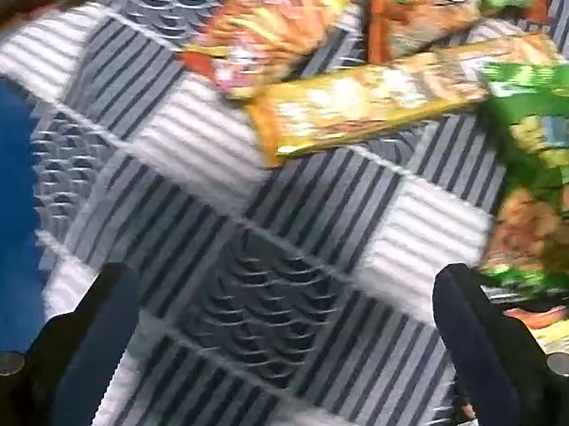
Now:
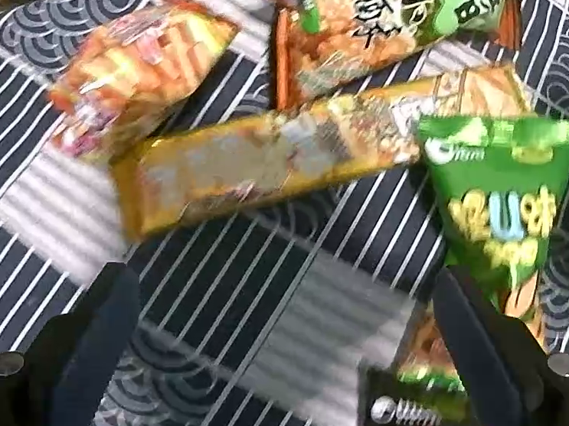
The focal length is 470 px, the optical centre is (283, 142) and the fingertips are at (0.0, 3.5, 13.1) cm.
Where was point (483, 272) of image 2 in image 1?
[540, 177]
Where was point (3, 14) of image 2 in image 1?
out of view
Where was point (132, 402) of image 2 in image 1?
[265, 310]
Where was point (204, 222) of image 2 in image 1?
[320, 151]
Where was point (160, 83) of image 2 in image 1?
[296, 35]
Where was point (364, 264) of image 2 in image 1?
[446, 185]
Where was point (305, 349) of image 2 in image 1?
[407, 255]
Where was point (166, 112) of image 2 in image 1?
[296, 60]
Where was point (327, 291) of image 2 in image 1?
[420, 207]
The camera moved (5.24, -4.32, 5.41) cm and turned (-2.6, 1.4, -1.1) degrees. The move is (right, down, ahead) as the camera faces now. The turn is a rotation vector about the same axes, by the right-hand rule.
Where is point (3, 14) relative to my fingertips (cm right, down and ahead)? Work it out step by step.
In image 1: out of view, so can't triangulate
Estimated depth ≈ 24.0 cm
Right of the camera ≈ -16.9 cm
Down from the camera ≈ -7.7 cm
Offset = (right, down, depth) - fingertips = (-16.9, -7.7, 24.0) - (0.0, 3.5, 13.1) = (-16.9, -11.2, 10.9) cm
Between the fingers? no
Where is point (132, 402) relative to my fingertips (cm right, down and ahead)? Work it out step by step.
In image 1: (265, 310)
Lens distortion: too large to triangulate
Estimated depth ≈ 18.5 cm
Right of the camera ≈ -7.0 cm
Down from the camera ≈ 12.0 cm
Offset = (right, down, depth) - fingertips = (-7.0, 12.0, 18.5) - (0.0, 3.5, 13.1) = (-7.0, 8.5, 5.4) cm
Between the fingers? no
